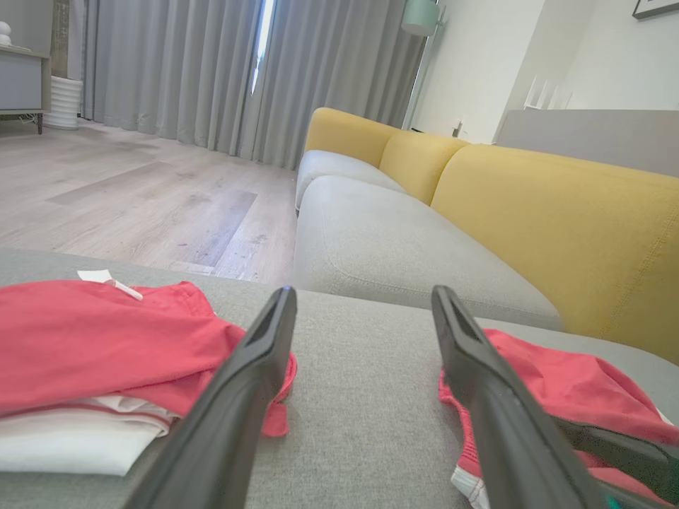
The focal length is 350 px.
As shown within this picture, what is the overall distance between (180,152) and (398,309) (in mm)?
2972

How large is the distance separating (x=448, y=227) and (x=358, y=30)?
2.84 m

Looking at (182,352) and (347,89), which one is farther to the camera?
(347,89)

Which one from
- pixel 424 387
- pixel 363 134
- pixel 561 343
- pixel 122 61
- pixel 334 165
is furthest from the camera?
pixel 122 61

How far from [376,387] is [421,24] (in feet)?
10.43

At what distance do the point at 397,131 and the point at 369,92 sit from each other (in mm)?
947

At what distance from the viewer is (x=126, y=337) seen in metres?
0.20

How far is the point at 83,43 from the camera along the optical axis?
117.21 inches

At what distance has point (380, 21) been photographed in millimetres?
3177

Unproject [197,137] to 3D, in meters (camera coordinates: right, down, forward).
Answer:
(-1.328, -1.099, 3.368)

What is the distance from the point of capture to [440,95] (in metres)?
2.64

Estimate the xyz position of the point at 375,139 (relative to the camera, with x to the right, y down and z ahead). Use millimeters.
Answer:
(278, -883, 2688)

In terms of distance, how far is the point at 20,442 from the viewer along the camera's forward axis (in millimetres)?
160

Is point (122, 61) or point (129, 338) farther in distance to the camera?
point (122, 61)

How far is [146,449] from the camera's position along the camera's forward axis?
18.4 centimetres

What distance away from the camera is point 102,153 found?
2.24 m

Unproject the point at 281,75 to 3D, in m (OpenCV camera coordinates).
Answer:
(-0.531, -1.647, 3.265)

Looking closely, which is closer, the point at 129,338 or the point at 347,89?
the point at 129,338

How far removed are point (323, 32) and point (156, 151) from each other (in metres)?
1.79

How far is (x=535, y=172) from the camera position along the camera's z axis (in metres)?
1.01

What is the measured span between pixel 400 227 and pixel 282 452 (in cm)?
72.7

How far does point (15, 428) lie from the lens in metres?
0.16

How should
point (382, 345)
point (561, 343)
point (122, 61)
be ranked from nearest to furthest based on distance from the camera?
1. point (382, 345)
2. point (561, 343)
3. point (122, 61)
